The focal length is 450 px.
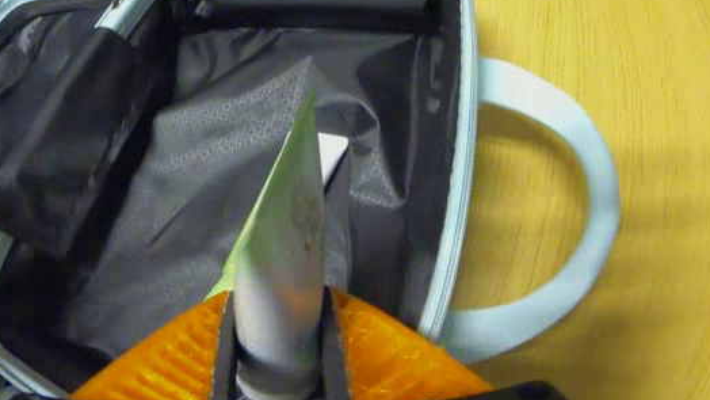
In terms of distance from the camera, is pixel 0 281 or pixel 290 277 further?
pixel 0 281

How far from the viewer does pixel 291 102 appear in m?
0.261

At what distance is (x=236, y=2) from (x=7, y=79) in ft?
0.737

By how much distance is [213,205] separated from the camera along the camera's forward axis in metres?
0.251

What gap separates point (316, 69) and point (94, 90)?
0.147m

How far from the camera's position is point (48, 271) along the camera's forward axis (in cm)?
22.8

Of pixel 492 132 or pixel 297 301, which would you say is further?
pixel 492 132

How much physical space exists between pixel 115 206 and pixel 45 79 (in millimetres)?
149

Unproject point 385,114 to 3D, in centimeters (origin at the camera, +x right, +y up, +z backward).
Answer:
(1.8, 5.5, -24.5)

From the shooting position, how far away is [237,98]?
0.267 m

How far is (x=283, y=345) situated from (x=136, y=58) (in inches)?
9.75

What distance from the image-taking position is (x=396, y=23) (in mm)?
257

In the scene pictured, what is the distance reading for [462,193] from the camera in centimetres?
16.1

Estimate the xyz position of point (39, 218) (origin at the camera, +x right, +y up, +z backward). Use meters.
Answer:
(-0.184, -0.023, -0.211)

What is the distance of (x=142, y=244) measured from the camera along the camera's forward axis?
24.6 centimetres

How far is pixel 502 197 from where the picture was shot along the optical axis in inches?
9.65

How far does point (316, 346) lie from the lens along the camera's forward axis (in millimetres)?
119

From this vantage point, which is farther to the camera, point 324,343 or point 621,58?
point 621,58

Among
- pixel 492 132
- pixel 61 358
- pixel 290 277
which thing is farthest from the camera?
pixel 492 132

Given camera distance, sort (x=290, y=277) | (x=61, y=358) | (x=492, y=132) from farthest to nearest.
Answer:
(x=492, y=132), (x=61, y=358), (x=290, y=277)

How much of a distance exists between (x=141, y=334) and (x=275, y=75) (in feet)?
0.673

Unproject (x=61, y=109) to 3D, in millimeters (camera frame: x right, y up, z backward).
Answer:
(-177, 56, -215)

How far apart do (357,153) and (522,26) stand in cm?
17.3
